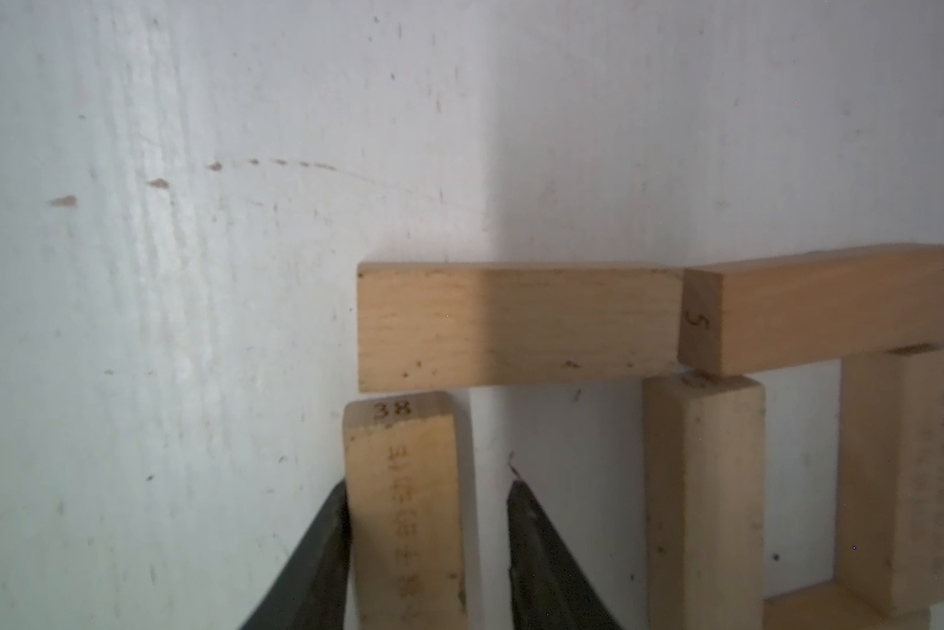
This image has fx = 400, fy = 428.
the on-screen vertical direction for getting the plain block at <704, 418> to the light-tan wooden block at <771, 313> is up
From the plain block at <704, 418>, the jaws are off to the left as seen in the photo.
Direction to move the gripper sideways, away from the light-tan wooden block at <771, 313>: left.
